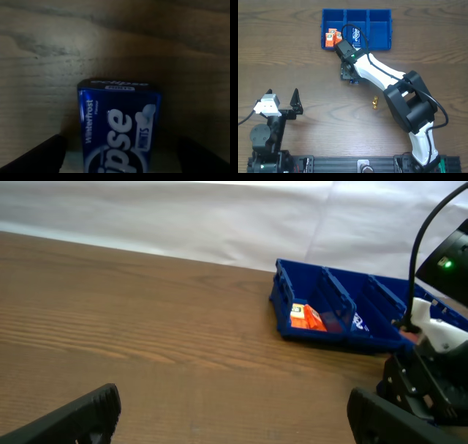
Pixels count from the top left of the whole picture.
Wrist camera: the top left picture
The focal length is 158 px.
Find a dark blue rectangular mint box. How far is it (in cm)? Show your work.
Position in the image: (119, 127)
Endpoints: (81, 126), (155, 126)
Span in the image = 155 − 81 = 74 px
True span ≈ 3.2 cm
Depth = focal length × true span / span in the image = 158 × 3.2 / 74 = 6.8 cm
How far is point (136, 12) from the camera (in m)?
0.078
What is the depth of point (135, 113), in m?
0.065
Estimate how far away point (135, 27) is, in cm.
8.0
